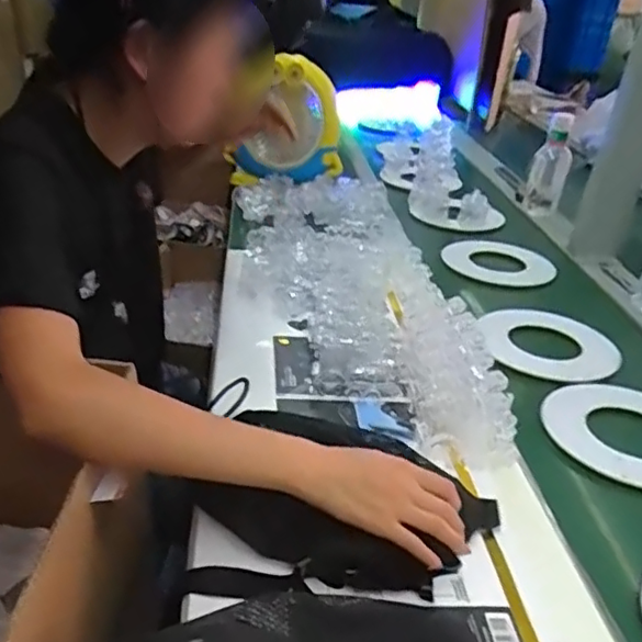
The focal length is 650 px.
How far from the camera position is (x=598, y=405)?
2.654ft

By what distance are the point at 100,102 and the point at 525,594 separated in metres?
0.626

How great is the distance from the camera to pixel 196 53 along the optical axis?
66.3 centimetres

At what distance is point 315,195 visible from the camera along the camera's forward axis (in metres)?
1.287

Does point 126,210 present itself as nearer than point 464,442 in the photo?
No

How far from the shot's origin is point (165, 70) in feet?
2.165

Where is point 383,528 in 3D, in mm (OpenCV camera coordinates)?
(51, 169, 525)

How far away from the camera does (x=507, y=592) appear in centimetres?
54.5

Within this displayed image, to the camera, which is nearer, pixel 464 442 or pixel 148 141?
pixel 464 442

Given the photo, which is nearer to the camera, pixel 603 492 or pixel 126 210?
pixel 603 492

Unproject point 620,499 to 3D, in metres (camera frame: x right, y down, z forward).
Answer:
(0.316, 0.190, 0.702)

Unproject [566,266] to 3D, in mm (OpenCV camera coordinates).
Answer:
(443, -96, 1235)

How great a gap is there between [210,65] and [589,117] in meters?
1.563

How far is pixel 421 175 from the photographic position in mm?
1457

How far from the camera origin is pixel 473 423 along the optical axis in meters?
0.680

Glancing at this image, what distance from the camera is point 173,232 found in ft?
5.805

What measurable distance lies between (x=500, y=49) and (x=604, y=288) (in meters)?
0.986

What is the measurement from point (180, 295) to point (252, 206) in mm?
479

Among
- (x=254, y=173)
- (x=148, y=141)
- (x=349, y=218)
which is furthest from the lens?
(x=254, y=173)

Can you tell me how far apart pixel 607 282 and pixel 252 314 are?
2.144ft

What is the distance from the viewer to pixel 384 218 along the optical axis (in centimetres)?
113.0

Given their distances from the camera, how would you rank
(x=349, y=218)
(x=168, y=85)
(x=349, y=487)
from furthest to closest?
1. (x=349, y=218)
2. (x=168, y=85)
3. (x=349, y=487)

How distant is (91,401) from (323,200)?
0.875 m
